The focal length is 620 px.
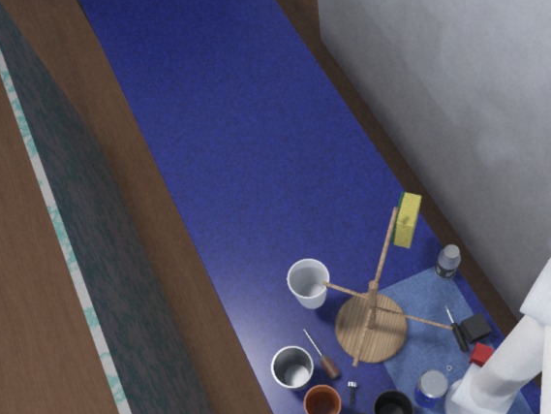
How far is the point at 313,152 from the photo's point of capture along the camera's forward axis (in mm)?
1562

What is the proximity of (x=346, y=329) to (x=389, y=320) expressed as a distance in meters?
0.096

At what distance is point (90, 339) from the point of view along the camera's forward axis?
7.080ft

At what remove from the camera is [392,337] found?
1315 mm

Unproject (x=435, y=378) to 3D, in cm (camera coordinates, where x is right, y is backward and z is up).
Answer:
(30.0, -115.2, -32.2)

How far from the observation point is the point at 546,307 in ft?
2.135

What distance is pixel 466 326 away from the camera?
127.8 cm

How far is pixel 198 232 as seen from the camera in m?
1.501

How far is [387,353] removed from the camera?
51.26 inches

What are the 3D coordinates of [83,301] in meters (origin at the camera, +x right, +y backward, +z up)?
(-0.371, -1.176, -0.182)

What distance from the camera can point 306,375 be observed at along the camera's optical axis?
4.302 feet

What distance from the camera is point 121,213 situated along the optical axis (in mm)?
2154

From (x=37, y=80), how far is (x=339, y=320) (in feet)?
3.707

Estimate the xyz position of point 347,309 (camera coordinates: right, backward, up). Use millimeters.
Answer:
(158, -1355, -227)
